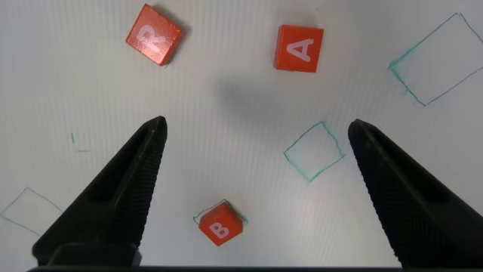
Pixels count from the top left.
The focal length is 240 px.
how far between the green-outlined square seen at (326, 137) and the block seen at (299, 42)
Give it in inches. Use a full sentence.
A straight line from the green-outlined square seen at (326, 137) to the block seen at (299, 42) would be 3.3 inches long.
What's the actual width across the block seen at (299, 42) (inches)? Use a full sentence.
Edge to edge, the block seen at (299, 42) spans 1.2 inches.
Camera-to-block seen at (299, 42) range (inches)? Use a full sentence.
The photo places the block seen at (299, 42) at a depth of 6.6 inches.
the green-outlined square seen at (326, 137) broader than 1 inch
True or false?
true
